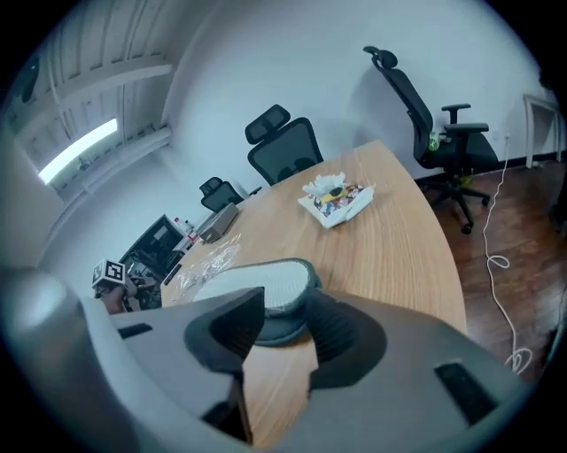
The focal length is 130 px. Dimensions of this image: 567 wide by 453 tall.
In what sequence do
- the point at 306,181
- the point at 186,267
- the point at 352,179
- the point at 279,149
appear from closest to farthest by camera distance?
the point at 352,179 < the point at 306,181 < the point at 186,267 < the point at 279,149

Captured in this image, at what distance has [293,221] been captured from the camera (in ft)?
1.05

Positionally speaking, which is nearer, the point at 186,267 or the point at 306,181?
the point at 306,181

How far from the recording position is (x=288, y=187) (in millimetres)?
570

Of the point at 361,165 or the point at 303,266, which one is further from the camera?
the point at 361,165

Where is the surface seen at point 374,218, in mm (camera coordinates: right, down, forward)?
(138, -12, 186)

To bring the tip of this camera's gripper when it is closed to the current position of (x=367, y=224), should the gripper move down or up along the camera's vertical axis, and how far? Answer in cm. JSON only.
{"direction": "up", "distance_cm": 5.5}

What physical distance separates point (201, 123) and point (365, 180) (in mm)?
2173

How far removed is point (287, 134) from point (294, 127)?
73 mm

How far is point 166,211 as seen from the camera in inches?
82.17

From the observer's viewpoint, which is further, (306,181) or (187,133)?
(187,133)

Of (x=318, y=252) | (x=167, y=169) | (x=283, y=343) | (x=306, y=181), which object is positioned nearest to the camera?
(x=283, y=343)

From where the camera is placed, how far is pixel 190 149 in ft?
5.80

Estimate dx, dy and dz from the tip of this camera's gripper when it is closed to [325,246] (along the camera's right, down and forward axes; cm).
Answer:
(7.1, -2.0, 9.9)

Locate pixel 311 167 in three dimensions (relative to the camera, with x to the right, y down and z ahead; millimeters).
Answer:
(125, -276, 601)

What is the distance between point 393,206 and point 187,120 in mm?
2541

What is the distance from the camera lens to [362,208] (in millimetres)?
209

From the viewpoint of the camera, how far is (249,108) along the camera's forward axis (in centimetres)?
113.3

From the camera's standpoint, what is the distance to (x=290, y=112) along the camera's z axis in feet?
3.48

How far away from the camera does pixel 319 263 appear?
0.19 meters

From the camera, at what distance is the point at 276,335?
12.1 centimetres

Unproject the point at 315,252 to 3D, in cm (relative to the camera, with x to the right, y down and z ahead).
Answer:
(4.9, 4.3, 20.7)

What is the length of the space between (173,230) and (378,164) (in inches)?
127.68

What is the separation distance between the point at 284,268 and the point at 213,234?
520 millimetres

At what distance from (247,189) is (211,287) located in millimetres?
1888

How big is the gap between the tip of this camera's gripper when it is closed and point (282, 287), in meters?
0.05

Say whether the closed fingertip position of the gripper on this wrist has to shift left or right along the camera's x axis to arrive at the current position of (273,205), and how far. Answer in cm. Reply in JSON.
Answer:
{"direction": "left", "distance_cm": 3.6}
